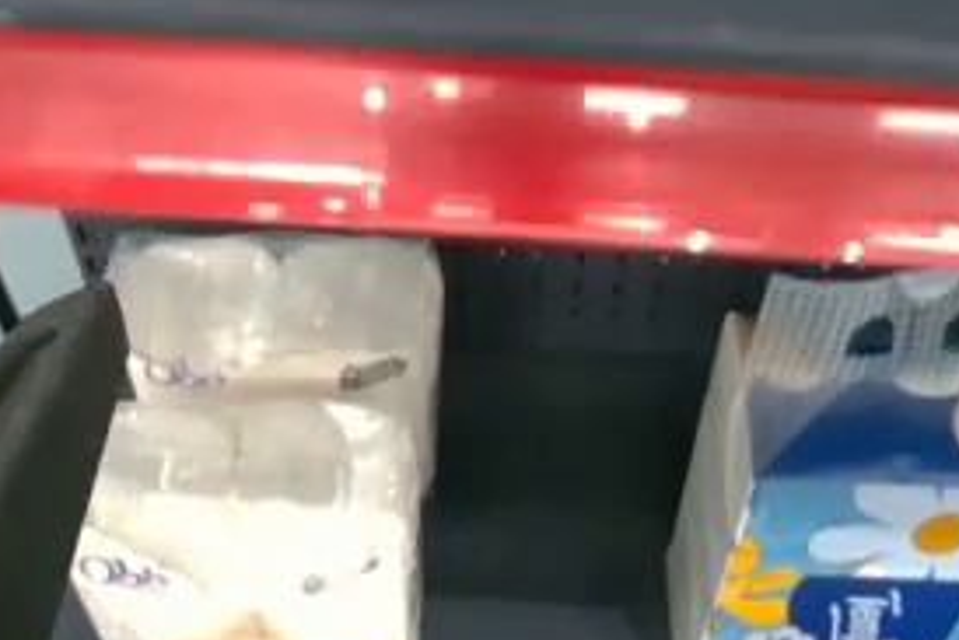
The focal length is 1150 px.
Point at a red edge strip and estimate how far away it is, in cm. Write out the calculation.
Pixel: (404, 103)
Edge pixels: (489, 234), (501, 63)
Size in pixels = √((501 − 489)² + (234 − 63)²) = 171 px
True size ≈ 3.7 cm
Depth = focal length × true size / size in pixels = 1150 × 3.7 / 171 = 24.9 cm
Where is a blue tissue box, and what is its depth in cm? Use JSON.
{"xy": [880, 557], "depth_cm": 47.7}
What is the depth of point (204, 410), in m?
0.527
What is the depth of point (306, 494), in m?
0.490
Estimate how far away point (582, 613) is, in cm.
62.6
